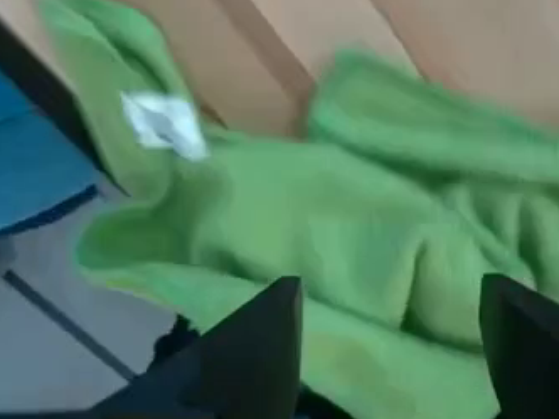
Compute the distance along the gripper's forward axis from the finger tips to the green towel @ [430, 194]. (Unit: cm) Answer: 10.7 cm
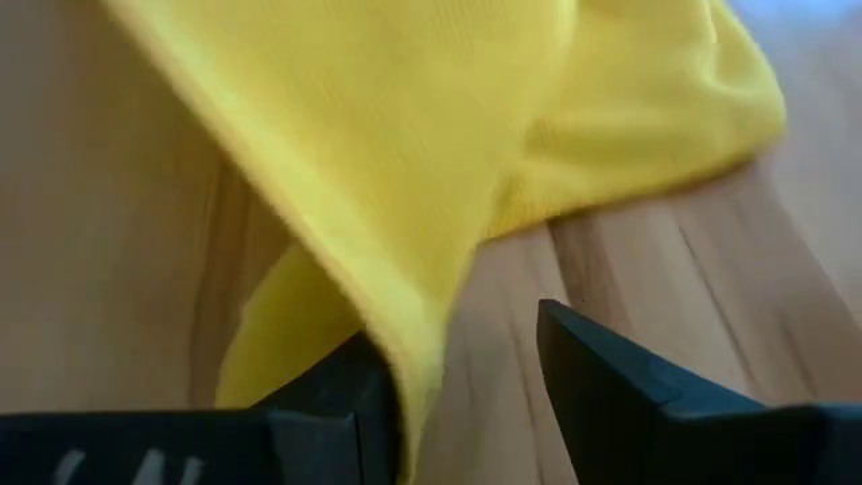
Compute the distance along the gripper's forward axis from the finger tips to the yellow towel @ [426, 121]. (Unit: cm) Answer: 3.2 cm
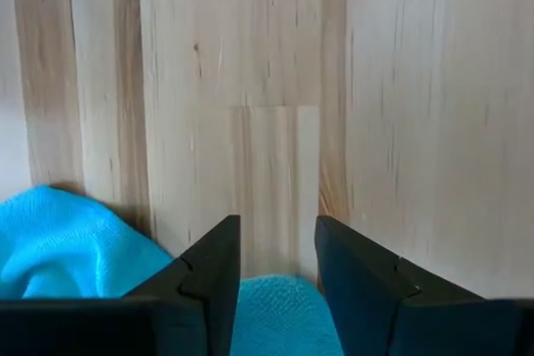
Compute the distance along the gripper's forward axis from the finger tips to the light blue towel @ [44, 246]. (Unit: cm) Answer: 6.6 cm
